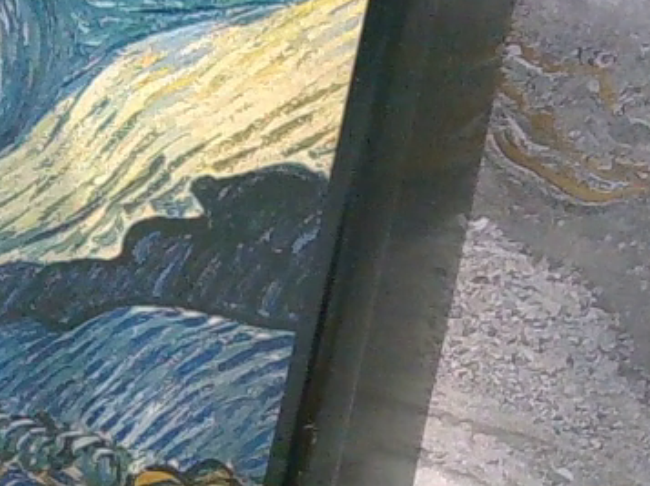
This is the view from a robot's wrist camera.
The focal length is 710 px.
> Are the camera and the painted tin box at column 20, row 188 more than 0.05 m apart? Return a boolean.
True
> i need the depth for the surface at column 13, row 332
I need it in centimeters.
The surface at column 13, row 332 sits about 10.5 cm away.
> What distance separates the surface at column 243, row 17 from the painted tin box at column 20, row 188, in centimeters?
My estimate is 4.3 cm.
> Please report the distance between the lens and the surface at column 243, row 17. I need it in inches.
3.8 in, roughly.
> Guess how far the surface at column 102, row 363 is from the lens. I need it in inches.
The depth is 3.9 in.
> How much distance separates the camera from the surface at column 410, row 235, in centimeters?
Roughly 17.3 cm from the viewpoint.
